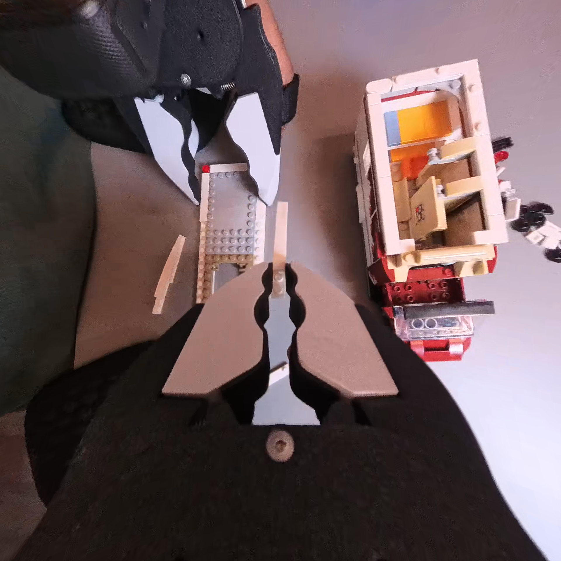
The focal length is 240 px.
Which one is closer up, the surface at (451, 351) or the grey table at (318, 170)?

surface at (451, 351)

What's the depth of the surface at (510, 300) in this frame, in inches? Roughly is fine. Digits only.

7

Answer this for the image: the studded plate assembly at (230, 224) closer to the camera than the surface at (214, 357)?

No.

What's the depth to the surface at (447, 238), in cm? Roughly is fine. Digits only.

18

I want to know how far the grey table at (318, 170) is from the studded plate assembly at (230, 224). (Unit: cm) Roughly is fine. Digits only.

10

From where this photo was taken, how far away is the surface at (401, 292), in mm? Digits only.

177

